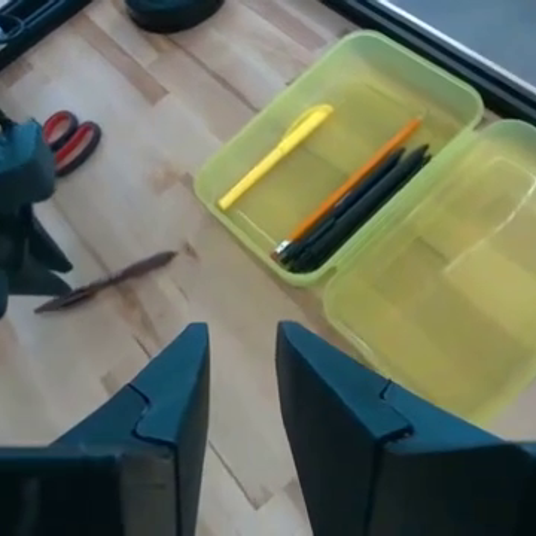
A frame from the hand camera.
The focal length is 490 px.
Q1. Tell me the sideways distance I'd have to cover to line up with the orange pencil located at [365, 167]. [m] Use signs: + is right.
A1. 0.13

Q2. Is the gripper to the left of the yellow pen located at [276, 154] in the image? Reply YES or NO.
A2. YES.

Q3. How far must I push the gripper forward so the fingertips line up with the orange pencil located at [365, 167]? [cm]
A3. 32

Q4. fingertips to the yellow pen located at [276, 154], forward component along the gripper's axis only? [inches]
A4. 14

